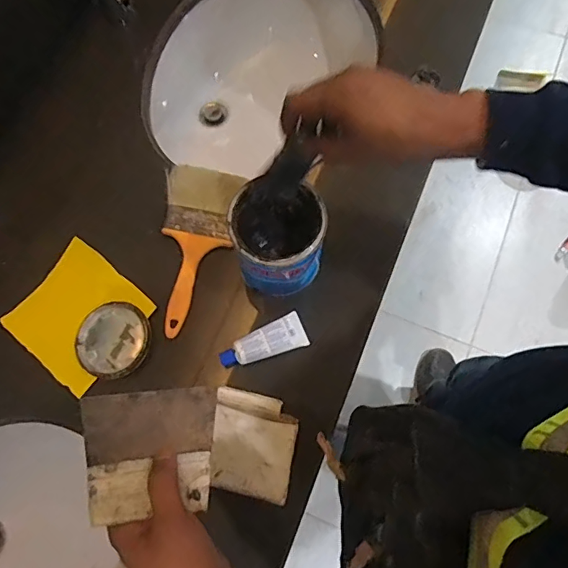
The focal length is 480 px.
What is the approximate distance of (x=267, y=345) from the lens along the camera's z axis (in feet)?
1.94

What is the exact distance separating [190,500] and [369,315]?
1.137ft

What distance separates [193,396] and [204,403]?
1.3 cm

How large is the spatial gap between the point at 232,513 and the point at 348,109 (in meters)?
0.47

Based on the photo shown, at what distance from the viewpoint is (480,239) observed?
4.994 feet

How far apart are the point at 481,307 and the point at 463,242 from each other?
213 millimetres

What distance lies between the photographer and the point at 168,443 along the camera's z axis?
0.38 m

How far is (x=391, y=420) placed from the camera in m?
0.34

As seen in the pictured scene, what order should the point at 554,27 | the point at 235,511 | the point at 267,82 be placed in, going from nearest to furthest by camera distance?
the point at 235,511 < the point at 267,82 < the point at 554,27

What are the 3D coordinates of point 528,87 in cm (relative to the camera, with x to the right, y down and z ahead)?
(86.3, -69.6, 169.3)

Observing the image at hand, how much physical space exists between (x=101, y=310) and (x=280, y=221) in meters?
0.26

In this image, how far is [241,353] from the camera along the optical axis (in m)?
0.58

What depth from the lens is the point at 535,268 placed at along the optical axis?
59.10 inches

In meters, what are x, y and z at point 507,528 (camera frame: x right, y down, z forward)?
(0.118, 0.129, 0.253)

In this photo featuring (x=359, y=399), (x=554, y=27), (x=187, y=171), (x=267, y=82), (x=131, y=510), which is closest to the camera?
(x=131, y=510)

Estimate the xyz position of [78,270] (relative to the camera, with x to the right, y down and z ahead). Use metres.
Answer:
(-0.269, -0.017, 0.626)

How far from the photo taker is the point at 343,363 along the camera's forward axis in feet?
1.98

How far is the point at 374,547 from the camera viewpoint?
0.950ft

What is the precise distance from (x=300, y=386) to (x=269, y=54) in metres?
0.65

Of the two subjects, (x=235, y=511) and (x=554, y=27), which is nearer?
(x=235, y=511)

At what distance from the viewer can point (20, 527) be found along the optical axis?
0.75 m

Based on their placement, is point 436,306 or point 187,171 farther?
point 436,306

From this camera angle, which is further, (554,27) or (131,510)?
(554,27)
